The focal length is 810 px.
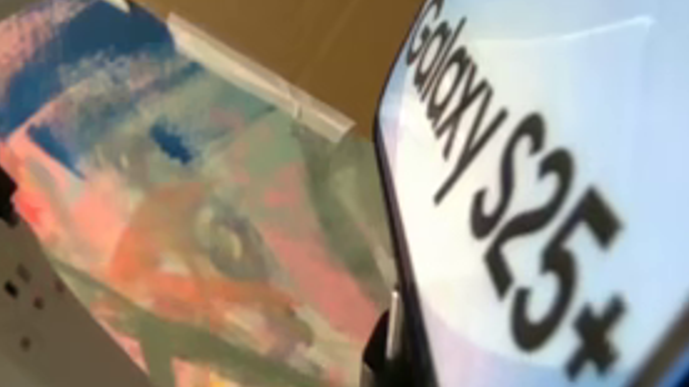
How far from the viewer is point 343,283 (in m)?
1.125

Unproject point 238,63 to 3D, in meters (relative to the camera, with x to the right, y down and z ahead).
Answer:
(-0.119, -0.145, 0.940)

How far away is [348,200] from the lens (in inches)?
41.06

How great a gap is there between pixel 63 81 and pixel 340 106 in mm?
343

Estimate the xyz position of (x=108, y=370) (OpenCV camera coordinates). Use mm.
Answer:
(-109, 83, 372)

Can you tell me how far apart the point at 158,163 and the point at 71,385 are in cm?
72.1

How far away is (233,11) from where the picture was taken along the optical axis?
904 millimetres

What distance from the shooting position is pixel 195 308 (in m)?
1.191

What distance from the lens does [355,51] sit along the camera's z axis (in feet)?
2.983

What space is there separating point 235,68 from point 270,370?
514 mm

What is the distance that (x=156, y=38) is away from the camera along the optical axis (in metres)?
0.954

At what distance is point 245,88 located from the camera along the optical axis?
38.32 inches

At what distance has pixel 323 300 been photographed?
1.148m

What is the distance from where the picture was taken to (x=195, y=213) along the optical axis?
109.2 cm

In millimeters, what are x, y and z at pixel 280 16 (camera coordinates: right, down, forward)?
(-68, -189, 900)
